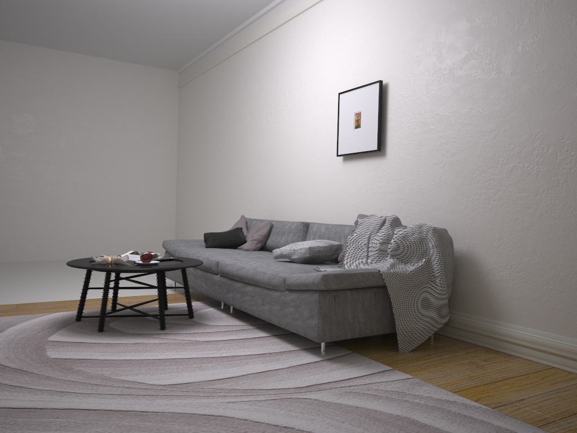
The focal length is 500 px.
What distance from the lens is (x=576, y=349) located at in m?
2.68

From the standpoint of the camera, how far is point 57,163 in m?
7.64

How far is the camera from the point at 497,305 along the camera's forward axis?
10.3 feet

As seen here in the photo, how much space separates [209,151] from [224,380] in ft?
17.5

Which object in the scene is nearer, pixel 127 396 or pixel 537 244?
pixel 127 396

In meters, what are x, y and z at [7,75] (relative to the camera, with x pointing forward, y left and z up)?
(7.27, 4.38, 2.06)

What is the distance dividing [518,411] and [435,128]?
2.07 meters

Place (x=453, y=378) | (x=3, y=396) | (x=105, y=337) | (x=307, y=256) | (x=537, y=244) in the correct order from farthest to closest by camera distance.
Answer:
(x=307, y=256), (x=105, y=337), (x=537, y=244), (x=453, y=378), (x=3, y=396)

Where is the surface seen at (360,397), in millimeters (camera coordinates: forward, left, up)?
(2243, -236, -809)

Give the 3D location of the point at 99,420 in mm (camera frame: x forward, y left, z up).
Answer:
(1923, 805, -785)

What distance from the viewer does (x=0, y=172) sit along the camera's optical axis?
7245 millimetres

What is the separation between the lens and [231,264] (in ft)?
12.5

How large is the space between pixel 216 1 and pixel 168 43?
1.76m

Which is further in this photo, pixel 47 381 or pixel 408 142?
pixel 408 142

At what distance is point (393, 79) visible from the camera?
4.01 metres

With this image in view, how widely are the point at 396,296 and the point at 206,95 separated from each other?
17.9ft

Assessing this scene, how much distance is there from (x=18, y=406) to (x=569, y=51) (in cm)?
322

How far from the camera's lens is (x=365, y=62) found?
4.31 metres

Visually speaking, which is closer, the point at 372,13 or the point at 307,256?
the point at 307,256

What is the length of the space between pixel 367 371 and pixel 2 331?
2.37 metres

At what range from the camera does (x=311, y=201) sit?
499 centimetres

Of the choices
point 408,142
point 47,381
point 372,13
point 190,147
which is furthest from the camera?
point 190,147

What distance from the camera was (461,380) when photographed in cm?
254
